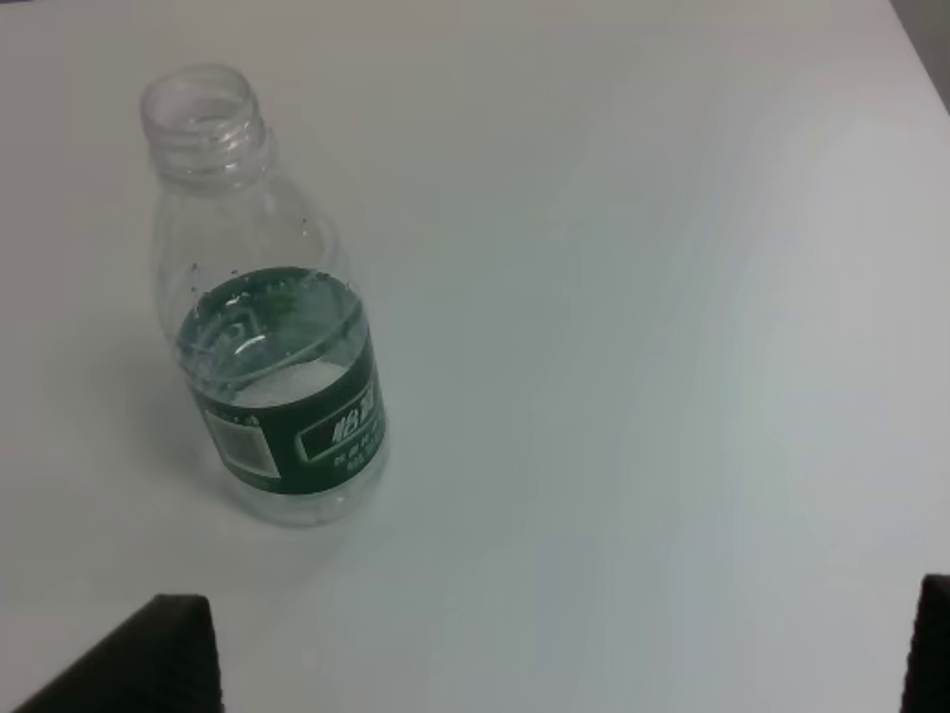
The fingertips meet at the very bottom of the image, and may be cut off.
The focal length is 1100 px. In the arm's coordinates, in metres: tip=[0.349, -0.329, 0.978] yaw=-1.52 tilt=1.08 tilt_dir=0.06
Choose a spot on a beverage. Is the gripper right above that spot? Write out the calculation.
Beverage: at (263, 353)
Spot straight below the gripper: below the picture
Error right in the picture ≈ -0.085 m
Error up in the picture ≈ 0.169 m
Picture right, in the arm's axes = (cos(yaw), sin(yaw)) = (cos(-1.52), sin(-1.52)) = (0.051, -0.999)
Picture up, in the arm's axes = (-sin(yaw), cos(yaw)) = (0.999, 0.051)
Move = error right × picture right + error up × picture up = -0.085 × (0.051, -0.999) + 0.169 × (0.999, 0.051) = (0.164, 0.094) m
Target = tip + move = (0.349, -0.329) + (0.164, 0.094) = (0.513, -0.235) m
Length of the move = √(0.164² + 0.094²) = 0.189 m
Lined up (within 0.02 m)? 0.189 ≥ 0.02, so no
